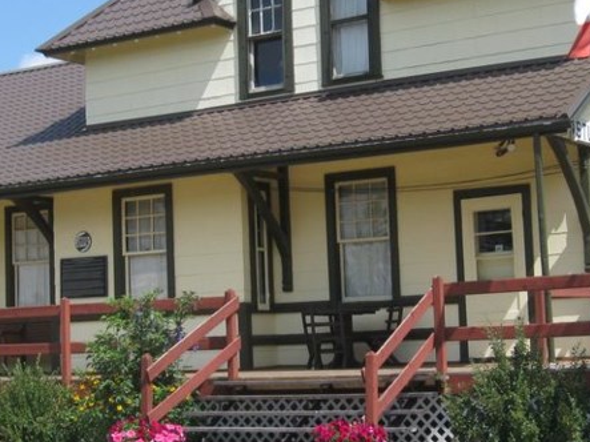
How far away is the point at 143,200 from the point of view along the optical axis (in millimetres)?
18303

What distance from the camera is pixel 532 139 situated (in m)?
15.3

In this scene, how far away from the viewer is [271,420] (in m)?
14.2

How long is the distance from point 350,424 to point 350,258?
461cm

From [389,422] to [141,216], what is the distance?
6.05 meters

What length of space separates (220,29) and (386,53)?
2.61 metres

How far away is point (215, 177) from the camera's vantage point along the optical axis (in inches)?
690

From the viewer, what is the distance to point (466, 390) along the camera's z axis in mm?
12965

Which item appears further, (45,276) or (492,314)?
(45,276)

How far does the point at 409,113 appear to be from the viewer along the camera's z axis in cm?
1581

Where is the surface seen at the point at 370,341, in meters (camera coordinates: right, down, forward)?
(0.95, 1.50, 16.39)

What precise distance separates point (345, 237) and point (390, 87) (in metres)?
2.05

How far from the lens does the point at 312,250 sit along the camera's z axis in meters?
17.1

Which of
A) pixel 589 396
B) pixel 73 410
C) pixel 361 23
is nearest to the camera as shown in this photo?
pixel 589 396

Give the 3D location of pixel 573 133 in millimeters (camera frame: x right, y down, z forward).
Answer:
(3006, -943, 14127)

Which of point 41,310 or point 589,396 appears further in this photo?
point 41,310

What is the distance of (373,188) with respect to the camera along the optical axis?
664 inches

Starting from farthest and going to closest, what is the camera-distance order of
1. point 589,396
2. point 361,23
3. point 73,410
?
point 361,23, point 73,410, point 589,396

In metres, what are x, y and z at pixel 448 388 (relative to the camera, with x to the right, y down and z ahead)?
(1.52, 1.66, 13.04)

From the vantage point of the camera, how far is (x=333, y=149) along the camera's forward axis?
15.4 meters

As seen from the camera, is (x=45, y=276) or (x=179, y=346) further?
(x=45, y=276)

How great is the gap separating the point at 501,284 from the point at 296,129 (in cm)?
442

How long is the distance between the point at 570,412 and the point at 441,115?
4.47m
